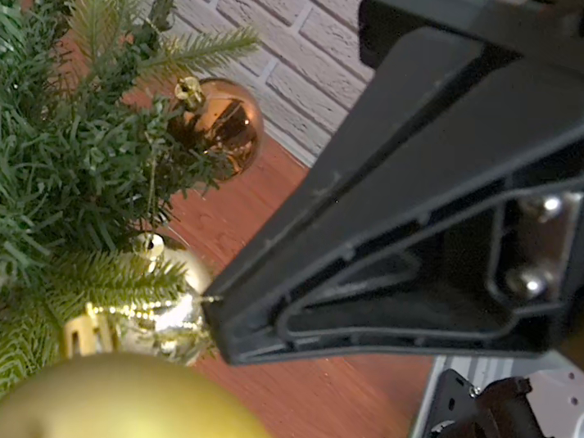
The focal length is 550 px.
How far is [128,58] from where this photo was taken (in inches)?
8.06

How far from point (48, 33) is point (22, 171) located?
7.1 cm

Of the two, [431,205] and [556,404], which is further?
[556,404]

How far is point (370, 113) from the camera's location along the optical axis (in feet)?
0.432

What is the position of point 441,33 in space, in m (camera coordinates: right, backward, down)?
(0.031, -0.139, -0.039)

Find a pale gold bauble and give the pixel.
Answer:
(157,323)

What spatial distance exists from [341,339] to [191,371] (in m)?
0.059

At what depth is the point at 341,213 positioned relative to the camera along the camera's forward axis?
120 mm

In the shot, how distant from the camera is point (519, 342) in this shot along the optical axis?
6.12 inches

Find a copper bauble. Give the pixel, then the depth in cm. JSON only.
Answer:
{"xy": [221, 124], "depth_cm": 25.0}

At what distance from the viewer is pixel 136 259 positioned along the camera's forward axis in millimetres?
188

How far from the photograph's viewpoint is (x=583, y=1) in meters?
0.139

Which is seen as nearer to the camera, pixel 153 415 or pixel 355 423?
pixel 153 415

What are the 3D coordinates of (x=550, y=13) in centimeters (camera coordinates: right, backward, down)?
(5.1, -13.7, -4.1)

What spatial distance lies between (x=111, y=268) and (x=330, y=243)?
10.0 cm

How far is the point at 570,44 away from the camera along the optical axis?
0.131 metres

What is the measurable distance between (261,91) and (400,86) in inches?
29.93

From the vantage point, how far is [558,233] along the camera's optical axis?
0.135 meters

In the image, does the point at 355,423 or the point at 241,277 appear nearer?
the point at 241,277
